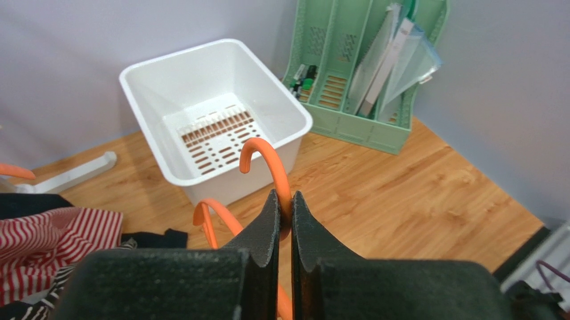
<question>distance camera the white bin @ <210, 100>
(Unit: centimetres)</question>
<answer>76.2</answer>
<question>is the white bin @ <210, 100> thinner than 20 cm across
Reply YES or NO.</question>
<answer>NO</answer>
